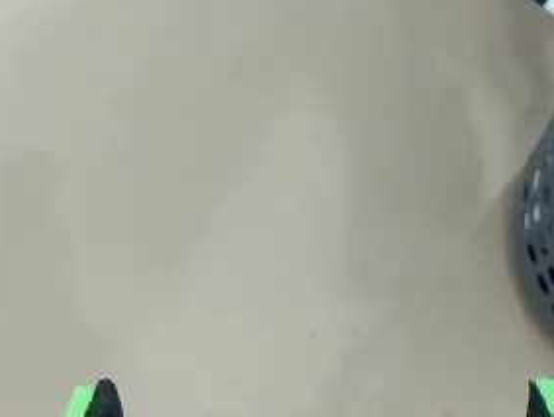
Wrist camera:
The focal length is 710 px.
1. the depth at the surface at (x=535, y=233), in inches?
The depth is 15.7 in.
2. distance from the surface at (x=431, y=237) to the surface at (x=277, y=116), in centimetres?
It's about 13.1 cm.
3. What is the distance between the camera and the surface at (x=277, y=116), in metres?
Around 0.477 m.
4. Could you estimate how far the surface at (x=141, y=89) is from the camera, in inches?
That's 18.8 in.
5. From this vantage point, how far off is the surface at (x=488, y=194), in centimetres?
Approximately 46.6 cm.
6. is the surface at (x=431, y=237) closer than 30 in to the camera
Yep
